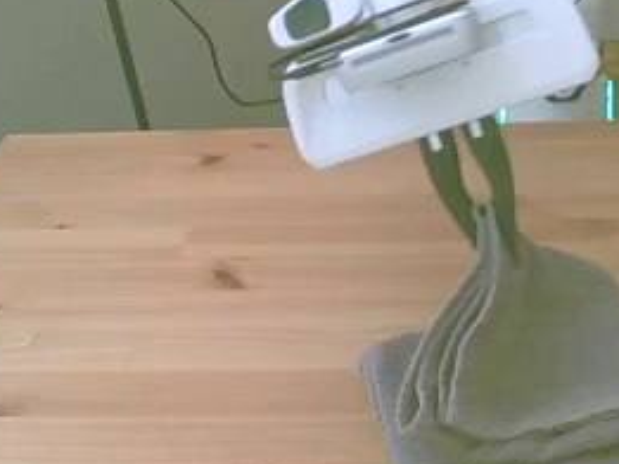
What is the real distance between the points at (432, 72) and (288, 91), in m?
0.093
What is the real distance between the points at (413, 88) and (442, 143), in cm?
4.0
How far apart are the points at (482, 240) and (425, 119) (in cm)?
8.8
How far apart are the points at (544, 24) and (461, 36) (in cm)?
5.1
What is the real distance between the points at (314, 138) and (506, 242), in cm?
14.1
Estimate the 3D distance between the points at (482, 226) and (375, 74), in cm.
12.0
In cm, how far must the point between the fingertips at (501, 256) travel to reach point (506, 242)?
1.8
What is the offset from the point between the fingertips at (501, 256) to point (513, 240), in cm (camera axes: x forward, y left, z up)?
-1.5, -0.6, 1.2
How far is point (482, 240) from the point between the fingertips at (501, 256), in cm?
2.1
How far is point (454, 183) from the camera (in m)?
0.600
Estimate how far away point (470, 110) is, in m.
0.581
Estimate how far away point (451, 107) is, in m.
0.581
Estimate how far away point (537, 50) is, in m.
0.565
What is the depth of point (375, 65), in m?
0.586
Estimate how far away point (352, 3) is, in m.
0.556
